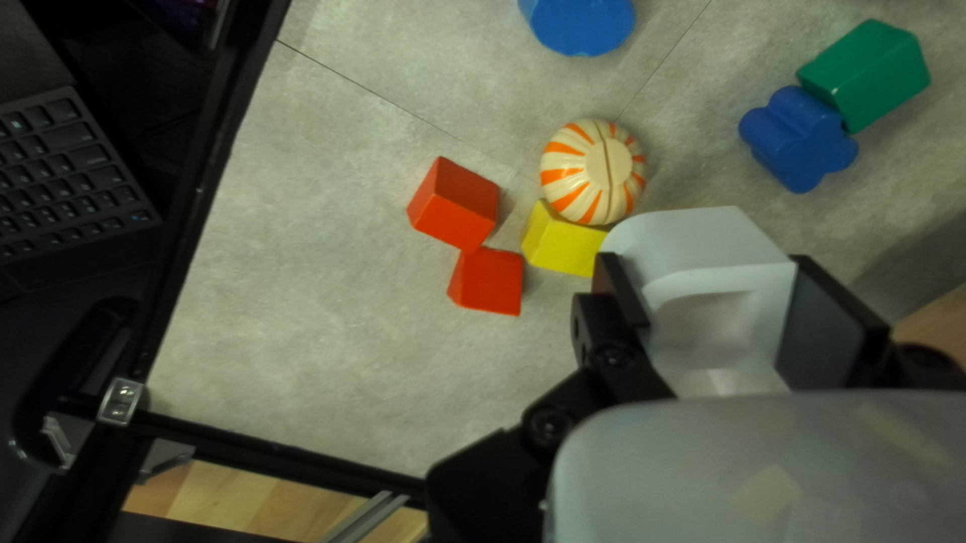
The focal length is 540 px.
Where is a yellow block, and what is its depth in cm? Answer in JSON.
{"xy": [561, 244], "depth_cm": 30.1}
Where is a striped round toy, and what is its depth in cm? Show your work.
Location: (591, 163)
Edge pixels: (592, 119), (592, 224)
Span in the image = 224 - 119 = 105 px
Physical span ≈ 5.3 cm
Distance = focal length × physical span / span in the image = 540 × 5.3 / 105 = 27.3 cm
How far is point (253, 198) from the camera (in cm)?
30.6
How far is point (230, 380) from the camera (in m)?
0.40
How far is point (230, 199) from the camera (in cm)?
30.4
